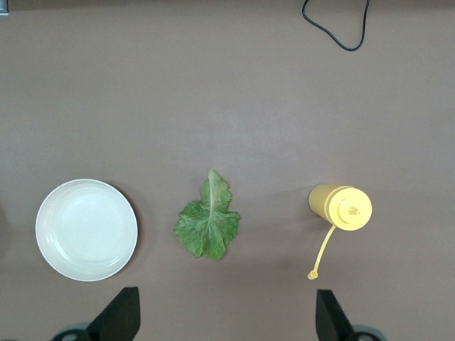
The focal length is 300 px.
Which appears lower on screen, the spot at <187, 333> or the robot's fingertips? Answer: the spot at <187, 333>
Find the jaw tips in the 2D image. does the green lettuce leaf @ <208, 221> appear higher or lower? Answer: higher
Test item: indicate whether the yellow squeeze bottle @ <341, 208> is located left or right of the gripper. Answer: right
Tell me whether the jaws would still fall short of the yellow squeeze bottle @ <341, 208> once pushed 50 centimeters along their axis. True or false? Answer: false
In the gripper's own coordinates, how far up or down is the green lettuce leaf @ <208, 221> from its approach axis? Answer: down by 0.054 meters
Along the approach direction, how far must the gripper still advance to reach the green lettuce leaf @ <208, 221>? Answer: 0.415 meters
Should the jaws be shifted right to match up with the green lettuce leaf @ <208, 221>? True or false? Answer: false
